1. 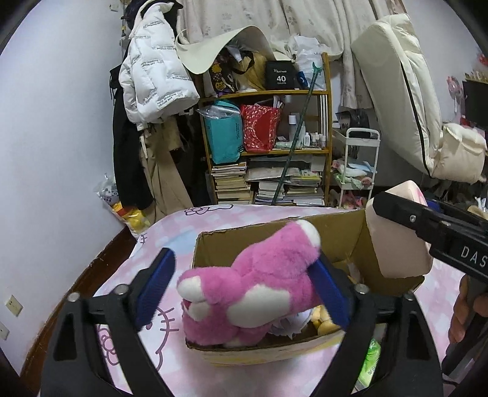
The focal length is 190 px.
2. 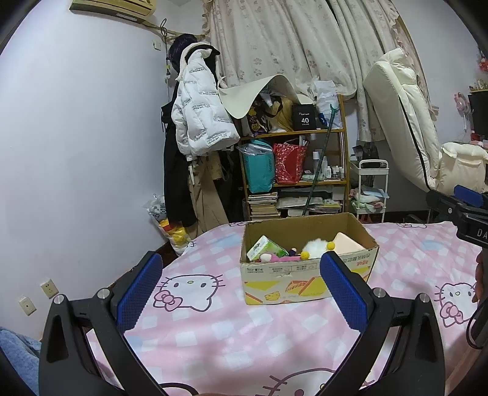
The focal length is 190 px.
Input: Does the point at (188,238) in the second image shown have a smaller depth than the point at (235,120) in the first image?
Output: no
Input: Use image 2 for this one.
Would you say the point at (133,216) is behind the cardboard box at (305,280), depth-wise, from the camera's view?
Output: yes
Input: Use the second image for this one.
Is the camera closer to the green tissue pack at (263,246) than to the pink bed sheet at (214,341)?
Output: no
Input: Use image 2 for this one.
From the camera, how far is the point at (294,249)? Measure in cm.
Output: 39.6
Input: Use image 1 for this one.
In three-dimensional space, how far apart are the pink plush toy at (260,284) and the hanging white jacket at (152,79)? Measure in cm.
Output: 76.8
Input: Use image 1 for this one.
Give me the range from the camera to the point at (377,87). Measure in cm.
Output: 66.2
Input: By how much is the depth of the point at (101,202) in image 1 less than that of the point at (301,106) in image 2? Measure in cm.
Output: 13.9
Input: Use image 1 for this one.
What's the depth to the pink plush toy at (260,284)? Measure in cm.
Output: 9.1
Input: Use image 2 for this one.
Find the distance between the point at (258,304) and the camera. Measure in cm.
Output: 31.2
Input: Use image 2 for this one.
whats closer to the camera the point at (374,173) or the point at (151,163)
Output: point at (374,173)
